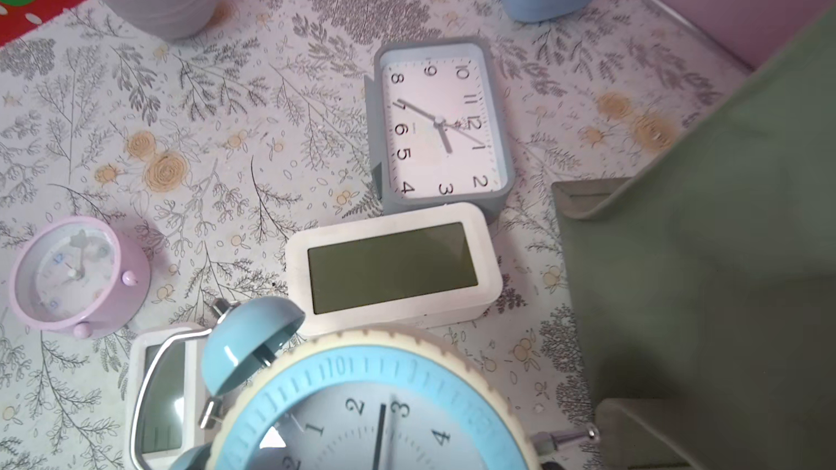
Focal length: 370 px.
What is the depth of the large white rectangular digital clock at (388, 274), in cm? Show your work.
Actual size ≈ 13.8 cm
Edge pixels: (289, 292), (494, 256)
Apparent size = √((494 − 289)² + (292 − 256)²) = 208 px
Distance = focal length × actual size ÷ apparent size = 370 × 13.8 ÷ 208 = 24.5 cm
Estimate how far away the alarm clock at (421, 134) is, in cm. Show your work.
Actual size ≈ 10.5 cm
Edge pixels: (369, 139), (504, 127)
Apparent size = √((504 − 369)² + (139 − 127)²) = 136 px
Distance = focal length × actual size ÷ apparent size = 370 × 10.5 ÷ 136 = 28.6 cm
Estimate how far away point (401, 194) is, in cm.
28.4
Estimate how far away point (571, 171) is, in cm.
31.6
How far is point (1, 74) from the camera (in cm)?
37.9
